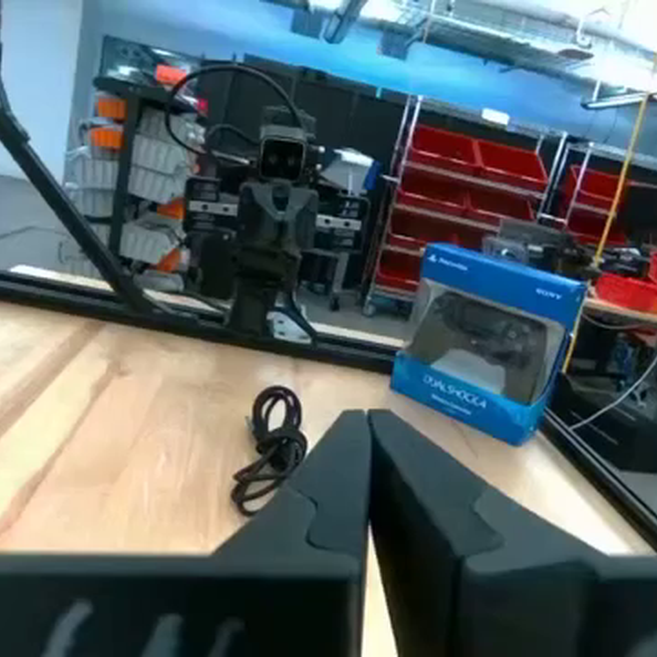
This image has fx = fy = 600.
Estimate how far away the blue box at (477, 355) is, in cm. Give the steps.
True span ≈ 18.4 cm
Opposite edges: (456, 419), (509, 262)
Span in the image = sqrt((509 - 456)^2 + (419 - 262)^2) = 166 px
Distance = focal length * true span / span in the image = 600 * 18.4 / 166 = 66.5 cm
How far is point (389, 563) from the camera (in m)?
0.087
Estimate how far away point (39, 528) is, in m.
0.357
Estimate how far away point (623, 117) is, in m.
4.703
